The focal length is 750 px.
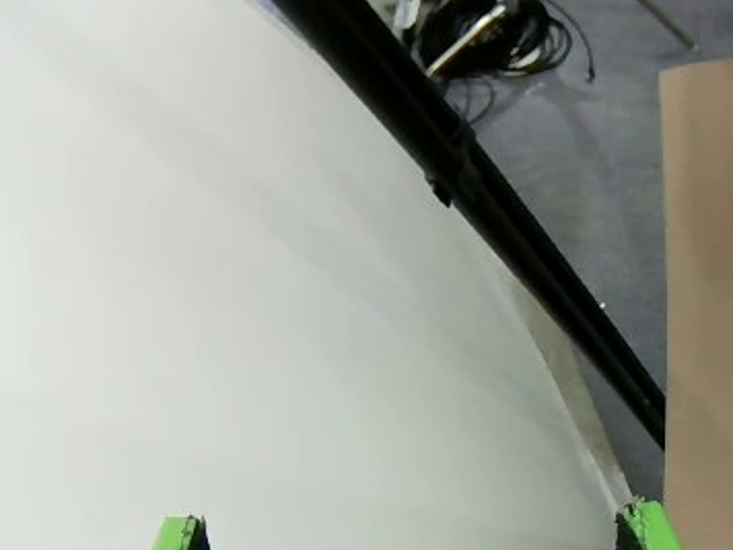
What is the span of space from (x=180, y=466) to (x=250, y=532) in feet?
0.230

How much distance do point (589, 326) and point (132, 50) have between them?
0.536 metres

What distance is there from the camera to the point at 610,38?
1869mm

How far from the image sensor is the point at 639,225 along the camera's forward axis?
63.31 inches

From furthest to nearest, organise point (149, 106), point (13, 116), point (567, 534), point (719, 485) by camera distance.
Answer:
1. point (567, 534)
2. point (149, 106)
3. point (719, 485)
4. point (13, 116)

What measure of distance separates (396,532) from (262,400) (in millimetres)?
182

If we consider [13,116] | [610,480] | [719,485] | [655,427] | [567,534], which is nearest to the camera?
[13,116]

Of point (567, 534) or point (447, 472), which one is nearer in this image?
point (447, 472)

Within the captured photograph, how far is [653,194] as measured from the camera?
1618 millimetres

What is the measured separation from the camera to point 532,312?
1.641 meters

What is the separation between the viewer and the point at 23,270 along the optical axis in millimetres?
420

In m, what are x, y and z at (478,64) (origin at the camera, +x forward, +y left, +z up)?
(2.052, -0.309, 0.599)

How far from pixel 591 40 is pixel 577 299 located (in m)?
1.443

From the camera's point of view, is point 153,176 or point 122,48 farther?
point 122,48

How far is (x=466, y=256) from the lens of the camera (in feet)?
4.947

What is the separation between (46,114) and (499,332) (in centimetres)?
99.5

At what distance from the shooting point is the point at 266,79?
1039 mm

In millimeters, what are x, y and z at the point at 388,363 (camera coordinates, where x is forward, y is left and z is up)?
(814, -23, -97)

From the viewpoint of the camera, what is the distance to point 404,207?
4.277ft

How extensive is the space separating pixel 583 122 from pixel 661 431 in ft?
3.484

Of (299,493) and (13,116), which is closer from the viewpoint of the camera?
(13,116)

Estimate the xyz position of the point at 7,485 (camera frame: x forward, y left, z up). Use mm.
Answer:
(336, 183, -102)

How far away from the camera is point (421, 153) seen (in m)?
0.463
